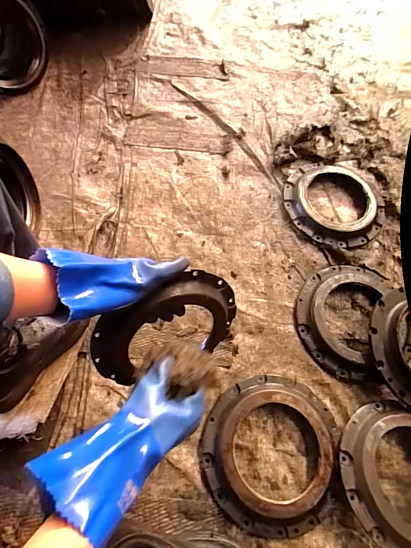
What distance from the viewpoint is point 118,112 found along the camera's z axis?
85.4 centimetres

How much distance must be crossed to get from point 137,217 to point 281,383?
0.470 metres

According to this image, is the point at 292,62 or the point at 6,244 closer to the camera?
the point at 6,244

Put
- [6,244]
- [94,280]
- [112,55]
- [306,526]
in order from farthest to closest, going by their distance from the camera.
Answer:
[112,55]
[306,526]
[94,280]
[6,244]

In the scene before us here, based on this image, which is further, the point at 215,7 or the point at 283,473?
the point at 215,7

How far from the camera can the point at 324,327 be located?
65.9 cm

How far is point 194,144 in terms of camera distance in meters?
0.834

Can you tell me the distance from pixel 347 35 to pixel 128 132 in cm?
75.1

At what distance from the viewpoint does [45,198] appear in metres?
0.751

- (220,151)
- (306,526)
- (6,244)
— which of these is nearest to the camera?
(6,244)

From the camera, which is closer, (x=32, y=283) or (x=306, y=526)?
(x=32, y=283)

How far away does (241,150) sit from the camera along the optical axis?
32.91 inches

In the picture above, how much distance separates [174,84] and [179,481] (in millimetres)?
943

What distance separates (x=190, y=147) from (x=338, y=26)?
2.148 feet

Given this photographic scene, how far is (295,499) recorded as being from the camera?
0.540 metres

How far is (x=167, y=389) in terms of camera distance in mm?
411

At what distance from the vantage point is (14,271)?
1.087 ft

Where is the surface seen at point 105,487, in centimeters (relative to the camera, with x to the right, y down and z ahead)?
(-9.5, 20.2, 31.1)

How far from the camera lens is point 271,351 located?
26.03 inches

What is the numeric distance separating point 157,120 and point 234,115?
0.204 m

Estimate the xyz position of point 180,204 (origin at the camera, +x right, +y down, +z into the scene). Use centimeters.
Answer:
(-6.0, -16.3, 77.2)

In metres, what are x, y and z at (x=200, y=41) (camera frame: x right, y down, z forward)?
(-0.015, -0.693, 0.977)

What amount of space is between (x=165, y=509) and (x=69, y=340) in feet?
1.097
